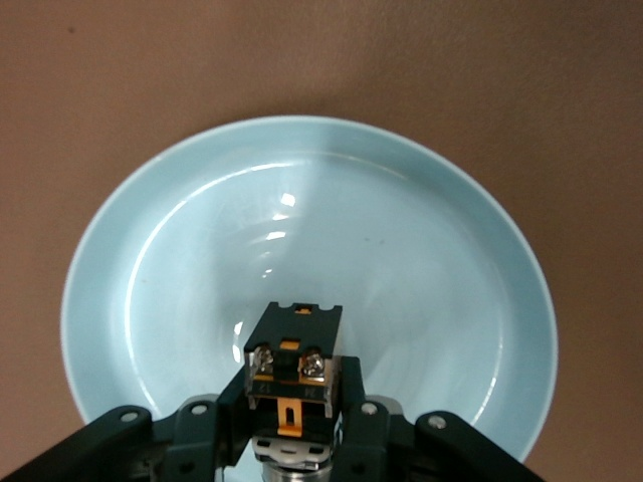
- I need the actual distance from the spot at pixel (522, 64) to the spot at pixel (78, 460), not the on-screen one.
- Around 6.9 inches.
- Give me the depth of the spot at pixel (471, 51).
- Around 5.2 inches.
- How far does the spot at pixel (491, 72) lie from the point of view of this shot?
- Around 5.3 inches.
